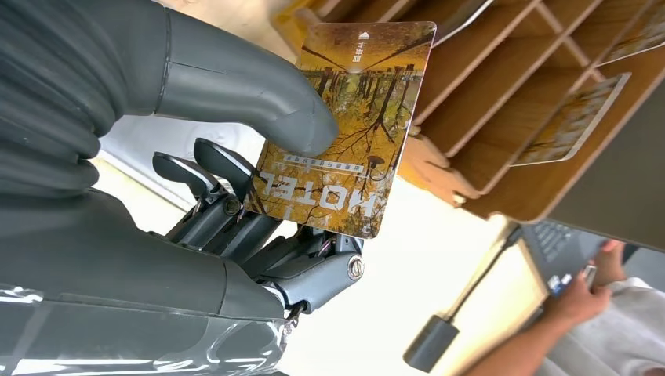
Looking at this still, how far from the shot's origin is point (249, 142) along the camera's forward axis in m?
0.25

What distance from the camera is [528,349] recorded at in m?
0.46

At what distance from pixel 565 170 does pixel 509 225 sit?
0.25 m

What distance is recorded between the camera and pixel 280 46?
24.0 centimetres

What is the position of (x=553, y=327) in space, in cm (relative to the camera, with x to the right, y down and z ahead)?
(32.1, 19.6, 48.4)

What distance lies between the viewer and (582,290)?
0.52 metres

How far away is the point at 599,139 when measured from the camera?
0.18 m

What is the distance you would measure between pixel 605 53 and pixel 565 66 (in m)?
0.02

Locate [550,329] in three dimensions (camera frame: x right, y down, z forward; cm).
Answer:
(31.6, 19.8, 48.3)

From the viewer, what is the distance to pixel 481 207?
0.683 feet

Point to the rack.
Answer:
[510, 102]

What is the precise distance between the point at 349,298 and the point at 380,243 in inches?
2.36

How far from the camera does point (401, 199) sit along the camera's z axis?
12.80 inches

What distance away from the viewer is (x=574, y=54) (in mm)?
181
